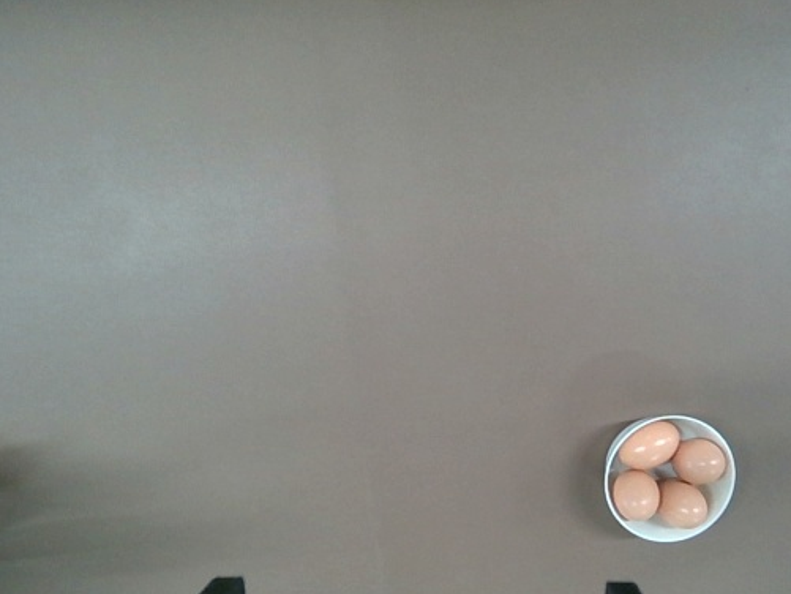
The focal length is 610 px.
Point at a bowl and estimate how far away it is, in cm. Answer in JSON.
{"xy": [717, 492], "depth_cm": 55.7}
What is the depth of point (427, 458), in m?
0.584
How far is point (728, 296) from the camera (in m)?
0.565
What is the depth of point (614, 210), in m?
0.551
